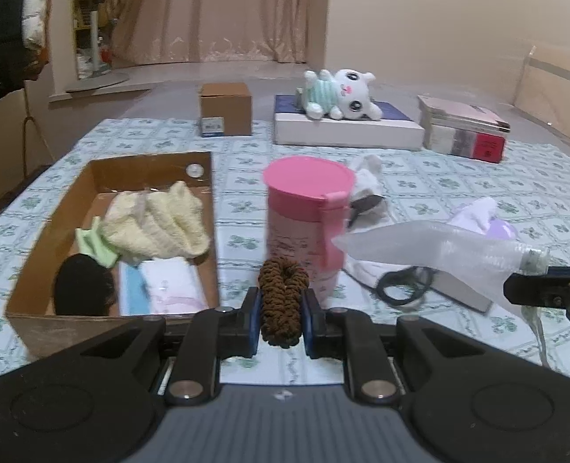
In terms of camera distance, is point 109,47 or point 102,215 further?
point 109,47

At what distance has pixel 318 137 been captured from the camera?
0.714 m

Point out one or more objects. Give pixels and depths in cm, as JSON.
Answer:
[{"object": "pink lidded cup", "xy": [307, 218], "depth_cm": 29.2}, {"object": "flat packet", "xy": [166, 291], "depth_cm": 30.6}, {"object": "green cloth", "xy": [95, 247], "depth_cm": 35.7}, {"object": "white box", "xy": [345, 132], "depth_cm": 71.1}, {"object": "small brown box", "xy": [225, 110], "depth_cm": 72.0}, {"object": "black puff", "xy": [82, 287], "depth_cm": 28.5}]

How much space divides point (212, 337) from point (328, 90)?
2.297 feet

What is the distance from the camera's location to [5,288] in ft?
1.000

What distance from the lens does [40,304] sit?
28.0 cm

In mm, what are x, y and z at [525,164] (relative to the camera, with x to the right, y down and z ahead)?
(682, -179, 737)

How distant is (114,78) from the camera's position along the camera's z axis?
1.491 metres

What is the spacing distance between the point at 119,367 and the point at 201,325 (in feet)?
0.102

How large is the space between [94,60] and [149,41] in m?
0.617

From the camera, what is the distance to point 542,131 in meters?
1.151

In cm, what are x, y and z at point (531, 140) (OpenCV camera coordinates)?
(96.3, -34.1, 98.1)

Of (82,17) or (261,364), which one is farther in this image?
(82,17)

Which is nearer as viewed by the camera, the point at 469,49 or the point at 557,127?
the point at 557,127

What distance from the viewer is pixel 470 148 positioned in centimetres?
73.1

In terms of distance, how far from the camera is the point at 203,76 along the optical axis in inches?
61.71

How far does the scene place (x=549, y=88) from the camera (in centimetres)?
123.2

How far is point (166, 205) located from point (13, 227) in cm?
29.7
